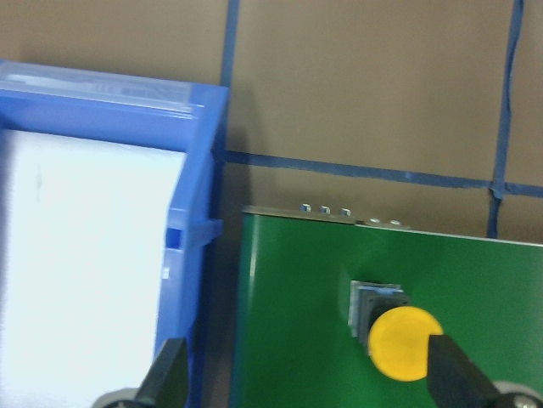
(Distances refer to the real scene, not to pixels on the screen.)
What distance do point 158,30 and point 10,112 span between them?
0.452 ft

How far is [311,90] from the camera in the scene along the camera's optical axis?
1.130ft

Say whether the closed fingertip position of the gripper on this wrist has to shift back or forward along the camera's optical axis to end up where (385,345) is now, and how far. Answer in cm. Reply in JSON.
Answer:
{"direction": "forward", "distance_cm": 5.6}

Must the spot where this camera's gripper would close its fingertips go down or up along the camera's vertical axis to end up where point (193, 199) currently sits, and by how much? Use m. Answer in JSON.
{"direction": "up", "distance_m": 0.061}

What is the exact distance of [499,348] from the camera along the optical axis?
0.270 metres

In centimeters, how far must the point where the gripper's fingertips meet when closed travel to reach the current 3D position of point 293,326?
11.4

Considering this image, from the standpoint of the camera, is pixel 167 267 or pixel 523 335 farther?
pixel 523 335

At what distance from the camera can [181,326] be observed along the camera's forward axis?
0.740 ft

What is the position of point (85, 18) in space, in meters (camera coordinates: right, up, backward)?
(-0.167, 0.165, -0.347)

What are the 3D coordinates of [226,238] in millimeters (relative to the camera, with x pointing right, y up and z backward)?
(-41, -29, -344)

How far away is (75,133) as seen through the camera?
1.035 ft

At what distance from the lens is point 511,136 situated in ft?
1.123

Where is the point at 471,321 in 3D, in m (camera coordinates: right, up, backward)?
(0.136, -0.080, -0.270)

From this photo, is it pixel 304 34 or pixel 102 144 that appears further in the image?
pixel 304 34

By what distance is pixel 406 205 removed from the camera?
0.343 metres

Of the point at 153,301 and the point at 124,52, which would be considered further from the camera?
the point at 124,52

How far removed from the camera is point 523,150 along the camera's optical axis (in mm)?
342

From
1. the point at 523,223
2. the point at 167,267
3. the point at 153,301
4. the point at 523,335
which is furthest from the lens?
the point at 523,223

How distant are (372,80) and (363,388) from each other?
9.73 inches

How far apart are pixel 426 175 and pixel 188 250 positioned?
22.5cm

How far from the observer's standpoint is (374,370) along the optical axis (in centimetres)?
27.1

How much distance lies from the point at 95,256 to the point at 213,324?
113 millimetres

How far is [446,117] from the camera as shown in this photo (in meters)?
0.343

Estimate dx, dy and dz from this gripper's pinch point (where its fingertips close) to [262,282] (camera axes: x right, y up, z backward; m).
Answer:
(-0.020, 0.004, -0.112)

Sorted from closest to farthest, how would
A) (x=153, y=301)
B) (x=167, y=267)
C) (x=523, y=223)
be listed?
1. (x=167, y=267)
2. (x=153, y=301)
3. (x=523, y=223)

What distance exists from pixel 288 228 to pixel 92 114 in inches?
6.54

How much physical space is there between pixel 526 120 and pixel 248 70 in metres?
0.247
